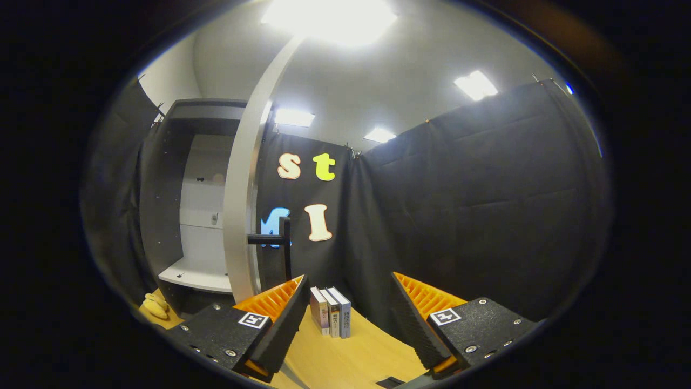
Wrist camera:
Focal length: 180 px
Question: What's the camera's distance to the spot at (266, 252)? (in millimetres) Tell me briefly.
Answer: About 849 mm.

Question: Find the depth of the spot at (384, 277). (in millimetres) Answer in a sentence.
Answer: Its depth is about 866 mm.

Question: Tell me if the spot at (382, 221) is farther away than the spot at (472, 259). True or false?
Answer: True

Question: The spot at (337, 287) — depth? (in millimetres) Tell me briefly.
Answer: About 989 mm.

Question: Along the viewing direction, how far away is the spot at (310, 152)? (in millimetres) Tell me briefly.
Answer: Close to 1277 mm.

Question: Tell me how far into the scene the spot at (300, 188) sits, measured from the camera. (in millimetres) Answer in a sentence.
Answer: Its depth is about 1115 mm.

